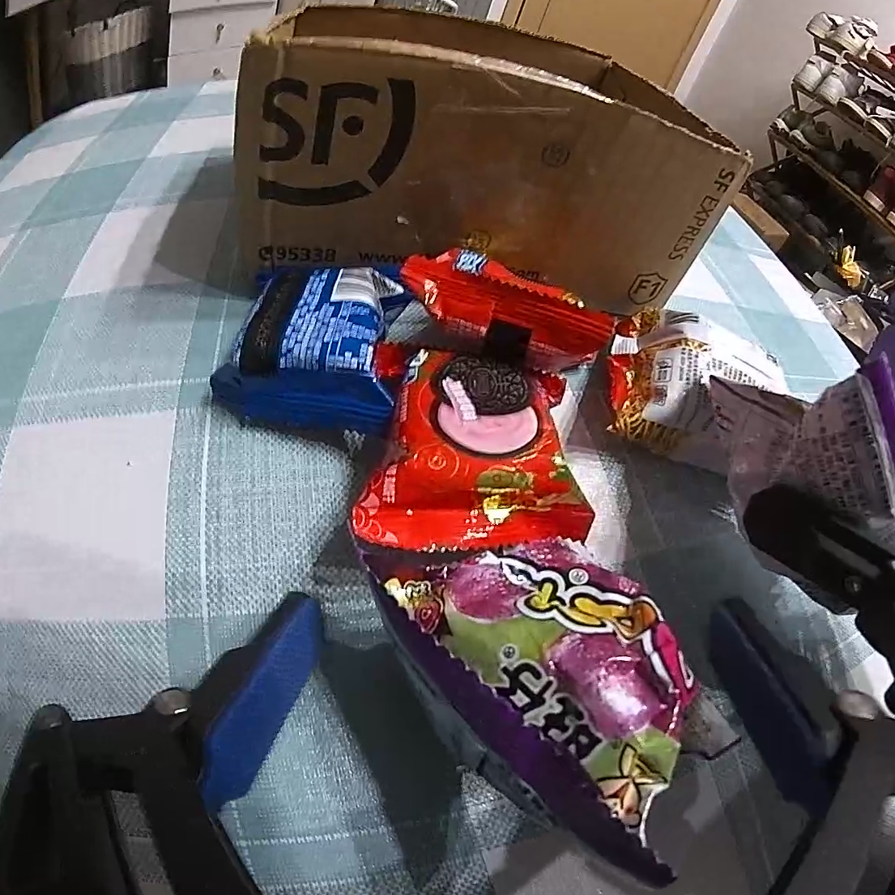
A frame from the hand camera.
Starting at the blue pack at <300, 365> in the picture, which direction, right or left, leads horizontally to the red wafer pack at <512, 317>?
right
Reading the image from right to left, which do you come to first, the blue pack at <300, 365> or the red wafer pack at <512, 317>?
the red wafer pack
